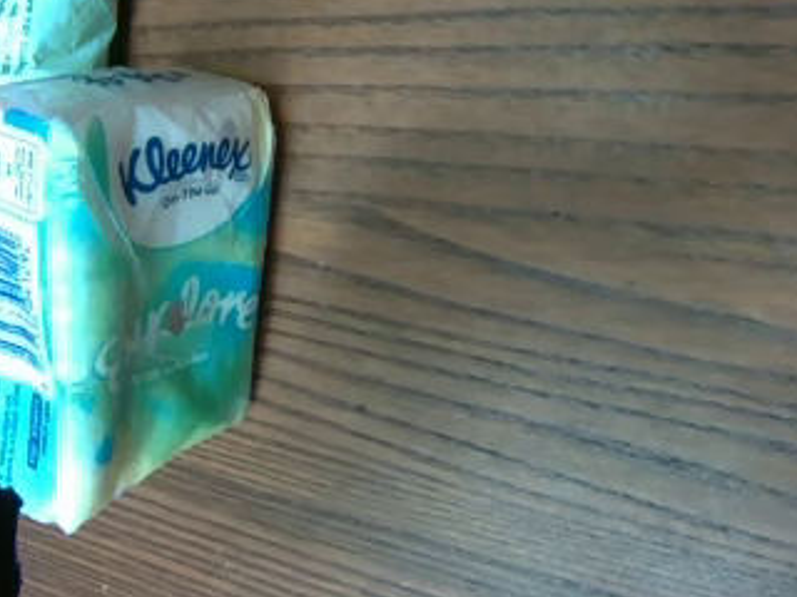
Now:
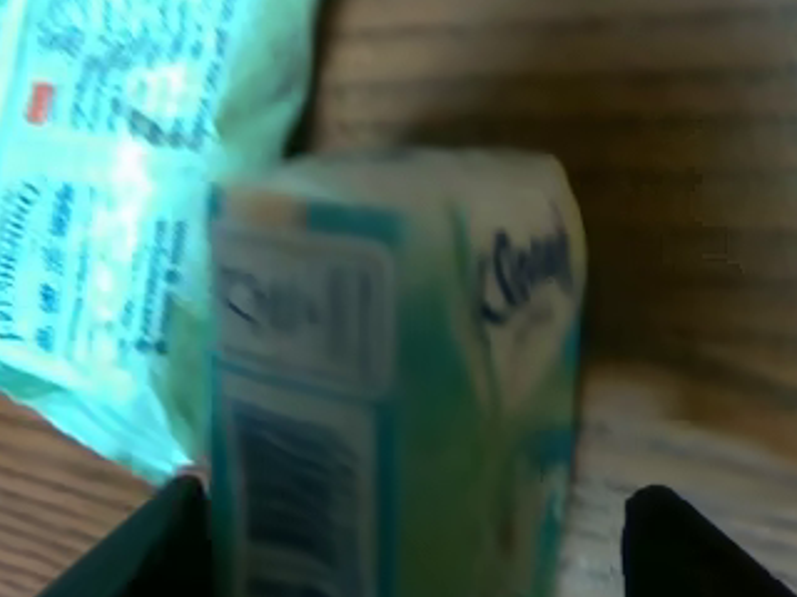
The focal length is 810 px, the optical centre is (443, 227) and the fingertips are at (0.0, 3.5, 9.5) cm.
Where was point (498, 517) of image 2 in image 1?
[163, 308]
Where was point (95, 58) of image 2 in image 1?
out of view
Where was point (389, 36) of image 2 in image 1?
out of view
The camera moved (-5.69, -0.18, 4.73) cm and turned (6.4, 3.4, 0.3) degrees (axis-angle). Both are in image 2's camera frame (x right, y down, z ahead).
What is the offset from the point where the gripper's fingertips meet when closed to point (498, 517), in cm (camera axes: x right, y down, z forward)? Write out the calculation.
Match in image 1: (163, 308)
Lens distortion: small
With the camera's turn undone = (163, 308) rotated by (-6.4, -3.4, -0.3) degrees = (103, 405)
Parallax in x = 103 − 498 = -395 px
Pixels from centre = 103 − 443 = -340 px
Depth = (focal length × move right − pixels from centre × move ahead) ÷ parallax = (810 × (-5.69) − (-340) × 4.73) ÷ (-395) = (-4608.9 − (-1608.2)) ÷ (-395) = -3000.7 ÷ (-395) = 7.6 cm
Right of the camera = (x − centre x) × depth ÷ focal length = (498 − 443) × 7.6 ÷ 810 = 0.5 cm
Down from the camera = (y − centre y) × depth ÷ focal length = (517 − 227) × 7.6 ÷ 810 = 2.7 cm
From the fingertips = (right, down, depth) − fingertips = (0.5, 2.7, 7.6) − (0.0, 3.5, 9.5) = (0.5, -0.8, -1.9) cm
Between the fingers? maybe
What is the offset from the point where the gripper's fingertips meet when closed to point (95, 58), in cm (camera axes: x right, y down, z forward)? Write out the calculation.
Match in image 1: out of view, so can't triangulate
Estimated depth ≈ 9.9 cm
Right of the camera = (x − centre x) × depth ÷ focal length = (95 − 443) × 9.9 ÷ 810 = -4.3 cm
Down from the camera = (y − centre y) × depth ÷ focal length = (58 − 227) × 9.9 ÷ 810 = -2.1 cm
From the fingertips = (right, down, depth) − fingertips = (-4.3, -2.1, 9.9) − (0.0, 3.5, 9.5) = (-4.3, -5.6, 0.4) cm
Between the fingers? no
